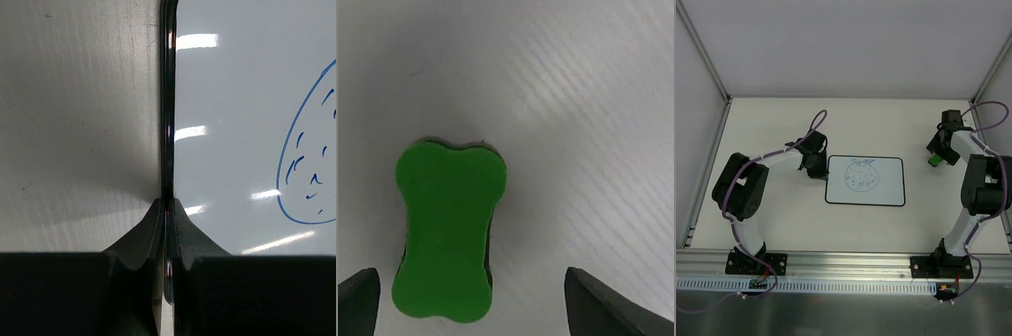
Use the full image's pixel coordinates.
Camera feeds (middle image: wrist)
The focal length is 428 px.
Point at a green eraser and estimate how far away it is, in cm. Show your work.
Location: (447, 231)
Endpoints: (438, 317), (453, 146)
Apparent size = √((453 − 438)² + (317 − 146)²) = 172 px
Real size ≈ 7.0 cm
Distance from the camera = focal length × real size ÷ apparent size = 428 × 7.0 ÷ 172 = 17.4 cm
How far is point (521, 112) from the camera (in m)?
0.17
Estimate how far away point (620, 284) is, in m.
0.19
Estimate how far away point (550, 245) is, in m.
0.18
